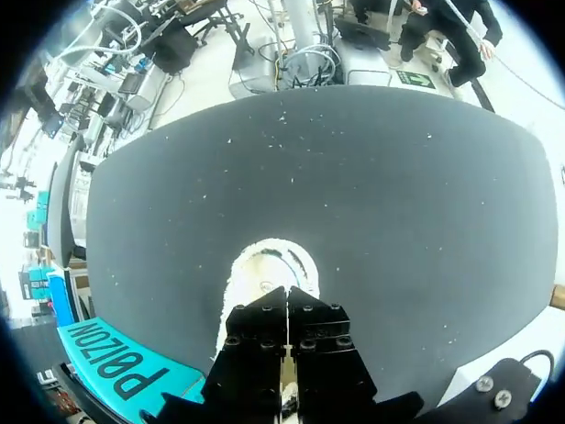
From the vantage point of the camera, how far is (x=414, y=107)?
0.560ft

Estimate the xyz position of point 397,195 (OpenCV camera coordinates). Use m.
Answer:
(0.114, -0.018, 0.168)

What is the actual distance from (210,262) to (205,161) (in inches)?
4.79

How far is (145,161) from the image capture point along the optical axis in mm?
256

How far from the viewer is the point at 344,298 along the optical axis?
0.17m

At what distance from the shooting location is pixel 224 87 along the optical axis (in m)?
1.15

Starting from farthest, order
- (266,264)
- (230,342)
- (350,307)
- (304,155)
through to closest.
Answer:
(304,155), (350,307), (266,264), (230,342)

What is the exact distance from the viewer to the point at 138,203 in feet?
0.81

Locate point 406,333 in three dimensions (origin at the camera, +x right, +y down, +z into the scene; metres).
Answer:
(0.134, 0.131, 0.146)

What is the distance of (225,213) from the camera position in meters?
0.21

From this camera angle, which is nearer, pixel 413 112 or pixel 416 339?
pixel 416 339

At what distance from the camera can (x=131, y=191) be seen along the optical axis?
0.26 meters

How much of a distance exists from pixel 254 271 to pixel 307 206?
0.08 m

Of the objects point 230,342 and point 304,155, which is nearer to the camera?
point 230,342

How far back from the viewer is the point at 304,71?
0.82m

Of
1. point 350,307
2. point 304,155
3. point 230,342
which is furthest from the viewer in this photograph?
point 304,155

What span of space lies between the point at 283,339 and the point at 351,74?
0.96 metres

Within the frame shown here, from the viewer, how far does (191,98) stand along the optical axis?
122.8cm

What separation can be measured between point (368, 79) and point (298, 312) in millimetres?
977

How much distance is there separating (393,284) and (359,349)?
8.0 cm

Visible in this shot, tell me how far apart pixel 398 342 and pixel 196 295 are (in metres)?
0.24

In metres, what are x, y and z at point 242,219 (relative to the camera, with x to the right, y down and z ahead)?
(-0.042, 0.008, 0.201)

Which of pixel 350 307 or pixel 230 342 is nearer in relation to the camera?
pixel 230 342
